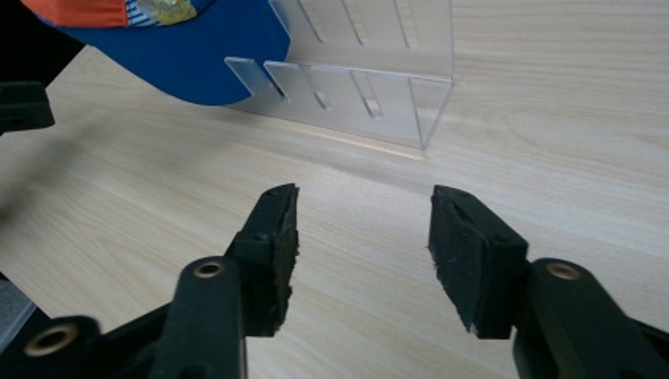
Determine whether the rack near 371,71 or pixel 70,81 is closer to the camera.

That would be the rack near 371,71.

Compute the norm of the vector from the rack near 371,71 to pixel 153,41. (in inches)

About 5.8 inches, straight-line.

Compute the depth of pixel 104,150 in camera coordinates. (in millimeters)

Approximately 363 millimeters.

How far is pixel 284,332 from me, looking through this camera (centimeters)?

Close to 20.5 centimeters.

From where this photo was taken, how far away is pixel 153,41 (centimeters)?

I'd say 22.2 centimeters.

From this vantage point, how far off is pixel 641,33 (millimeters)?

Maybe 220 millimeters.

